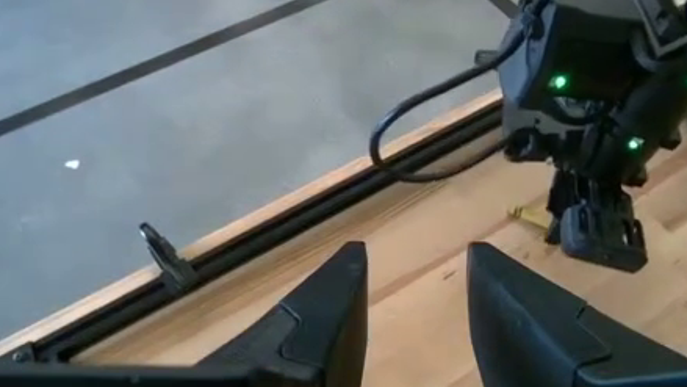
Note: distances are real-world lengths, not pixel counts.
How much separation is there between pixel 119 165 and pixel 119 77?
398mm

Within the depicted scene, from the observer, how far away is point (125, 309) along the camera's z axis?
1.462 ft

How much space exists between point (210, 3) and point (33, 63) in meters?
0.68

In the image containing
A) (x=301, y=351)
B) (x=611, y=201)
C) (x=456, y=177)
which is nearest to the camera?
(x=301, y=351)

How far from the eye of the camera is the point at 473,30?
1832 mm

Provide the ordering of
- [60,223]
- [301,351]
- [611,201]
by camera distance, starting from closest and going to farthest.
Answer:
1. [301,351]
2. [611,201]
3. [60,223]

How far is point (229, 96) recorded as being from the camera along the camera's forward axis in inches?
68.67

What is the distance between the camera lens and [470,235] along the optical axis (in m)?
0.47

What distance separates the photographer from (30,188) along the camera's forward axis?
1603 mm

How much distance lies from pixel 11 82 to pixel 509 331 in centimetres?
219.1

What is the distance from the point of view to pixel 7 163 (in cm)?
166.2

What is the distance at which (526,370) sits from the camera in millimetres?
73

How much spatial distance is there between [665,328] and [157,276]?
435mm

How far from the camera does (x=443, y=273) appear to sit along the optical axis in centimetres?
45.1

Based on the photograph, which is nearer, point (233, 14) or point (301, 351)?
point (301, 351)

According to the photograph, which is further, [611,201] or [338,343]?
[611,201]

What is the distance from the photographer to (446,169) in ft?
1.66

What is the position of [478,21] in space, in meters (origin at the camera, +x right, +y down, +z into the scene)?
(0.507, -0.647, 1.856)

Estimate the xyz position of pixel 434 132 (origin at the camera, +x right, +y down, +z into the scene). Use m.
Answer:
(0.093, -0.062, 0.512)

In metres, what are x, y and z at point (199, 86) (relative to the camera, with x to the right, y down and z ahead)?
(-0.496, -0.370, 1.782)

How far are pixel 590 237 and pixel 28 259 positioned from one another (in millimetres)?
1562

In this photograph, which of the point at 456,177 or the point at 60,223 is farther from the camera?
the point at 60,223

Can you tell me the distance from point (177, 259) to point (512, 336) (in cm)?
41.3
